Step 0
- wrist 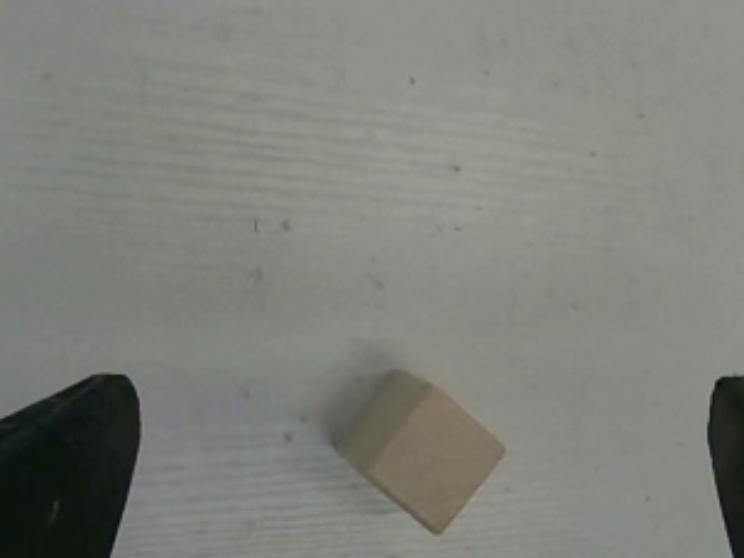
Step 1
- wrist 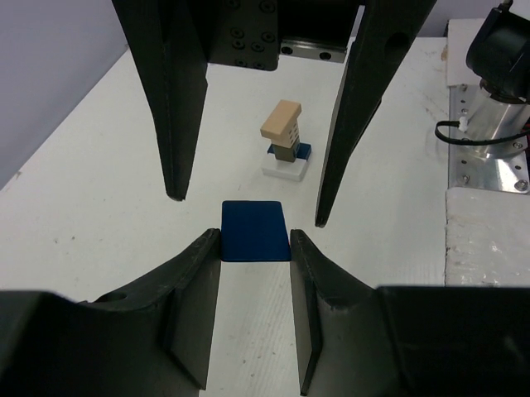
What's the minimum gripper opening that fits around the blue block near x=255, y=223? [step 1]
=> About 30 mm.
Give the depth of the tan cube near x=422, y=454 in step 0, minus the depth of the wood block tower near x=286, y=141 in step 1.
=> -178 mm.
